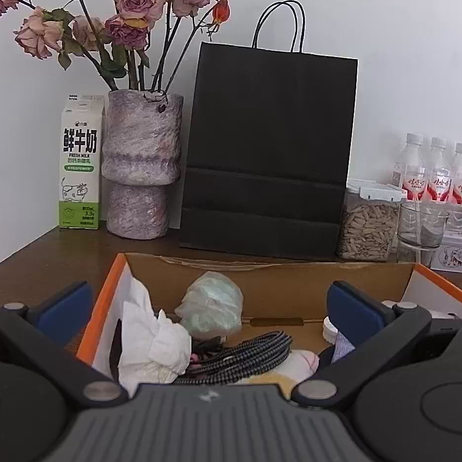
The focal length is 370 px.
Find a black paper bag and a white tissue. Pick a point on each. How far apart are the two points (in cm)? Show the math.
Black paper bag: at (272, 117), depth ≈ 55.1 cm
White tissue: at (157, 346), depth ≈ 21.0 cm
Gap in the image plane ≈ 24.5 cm
Depth gap = 55.1 - 21.0 = 34.1 cm
Total distance = √(gap in the image plane² + depth gap²) = √(24.5² + 34.1²) = 42.0 cm
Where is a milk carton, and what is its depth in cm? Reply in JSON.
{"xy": [83, 111], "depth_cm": 58.6}
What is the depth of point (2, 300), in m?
0.348
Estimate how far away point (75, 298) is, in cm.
11.9
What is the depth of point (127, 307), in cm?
22.0
